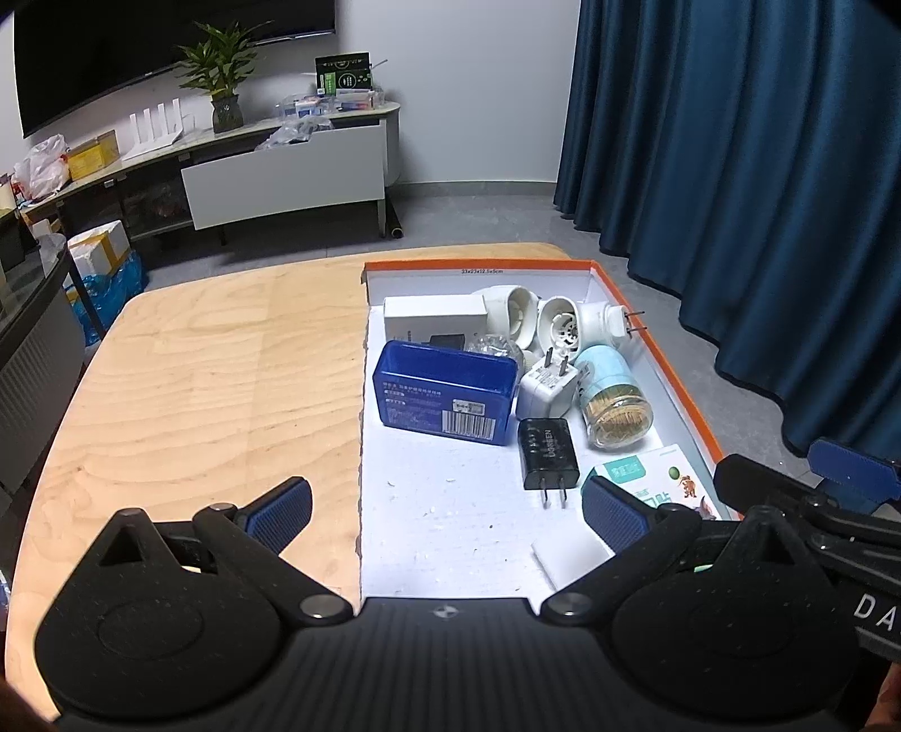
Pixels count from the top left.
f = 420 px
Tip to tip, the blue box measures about 9.2 cm.
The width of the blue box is 6.1 cm.
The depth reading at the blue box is 27.2 cm.
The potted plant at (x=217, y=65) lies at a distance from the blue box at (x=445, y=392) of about 132.1 cm.
